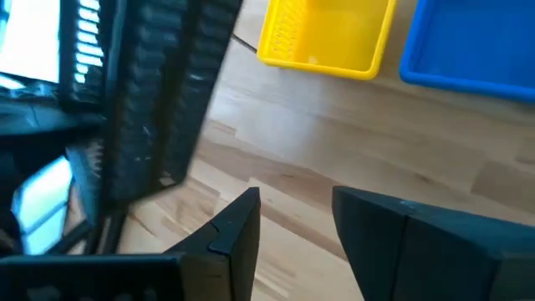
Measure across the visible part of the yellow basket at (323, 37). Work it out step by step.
True size ≈ 13.4 cm
Edge pixels: (265, 21), (385, 41)
Apparent size = √((385 - 265)² + (41 - 21)²) = 122 px
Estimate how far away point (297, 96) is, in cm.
36.3
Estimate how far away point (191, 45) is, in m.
0.12
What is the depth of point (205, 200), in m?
0.43
